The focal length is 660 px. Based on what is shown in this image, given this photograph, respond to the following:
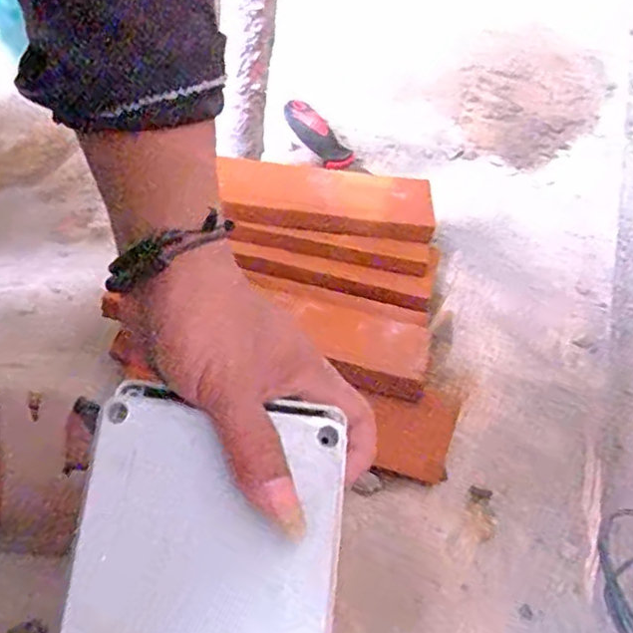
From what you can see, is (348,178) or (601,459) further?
(348,178)

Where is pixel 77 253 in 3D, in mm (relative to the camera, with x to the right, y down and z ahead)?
(-214, -56, 581)

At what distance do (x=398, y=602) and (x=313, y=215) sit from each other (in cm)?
29.6

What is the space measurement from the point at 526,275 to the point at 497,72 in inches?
14.67

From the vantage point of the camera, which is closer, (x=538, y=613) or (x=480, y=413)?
(x=538, y=613)

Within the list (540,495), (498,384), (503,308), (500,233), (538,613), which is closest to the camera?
(538,613)

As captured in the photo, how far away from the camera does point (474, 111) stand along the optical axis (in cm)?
78.5

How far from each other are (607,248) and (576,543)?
324 millimetres

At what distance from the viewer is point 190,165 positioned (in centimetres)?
28.6

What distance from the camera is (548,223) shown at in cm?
66.1

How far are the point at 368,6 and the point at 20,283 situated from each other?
126.3cm

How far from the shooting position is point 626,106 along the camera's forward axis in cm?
84.7

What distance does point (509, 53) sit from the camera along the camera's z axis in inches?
35.33

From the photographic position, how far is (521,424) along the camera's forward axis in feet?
1.642

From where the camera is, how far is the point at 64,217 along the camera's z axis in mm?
604

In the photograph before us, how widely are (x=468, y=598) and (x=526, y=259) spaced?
321mm

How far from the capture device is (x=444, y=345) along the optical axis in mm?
541

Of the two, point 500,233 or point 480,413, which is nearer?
point 480,413

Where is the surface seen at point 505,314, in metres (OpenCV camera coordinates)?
(0.163, -0.002, 0.570)

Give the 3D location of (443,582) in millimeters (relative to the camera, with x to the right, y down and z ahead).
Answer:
(80, 169, 418)

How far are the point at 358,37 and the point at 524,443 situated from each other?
4.329 feet

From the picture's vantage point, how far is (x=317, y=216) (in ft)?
1.767

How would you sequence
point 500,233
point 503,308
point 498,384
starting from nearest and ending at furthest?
1. point 498,384
2. point 503,308
3. point 500,233
